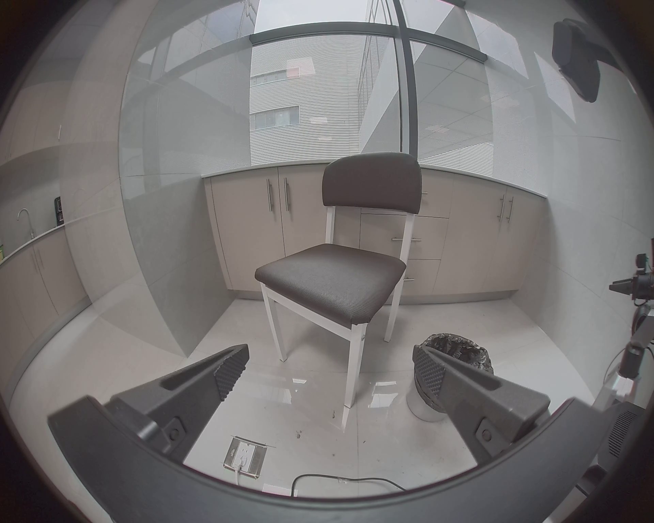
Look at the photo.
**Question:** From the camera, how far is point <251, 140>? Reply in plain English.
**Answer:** Around 113.5 cm.

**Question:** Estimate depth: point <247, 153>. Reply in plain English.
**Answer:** 114.5 cm from the camera.

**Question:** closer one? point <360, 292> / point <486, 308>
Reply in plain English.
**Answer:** Going with point <360, 292>.

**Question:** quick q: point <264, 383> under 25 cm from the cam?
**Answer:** Nope

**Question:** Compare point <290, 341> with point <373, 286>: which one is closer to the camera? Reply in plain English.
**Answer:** Point <373, 286> is closer to the camera.

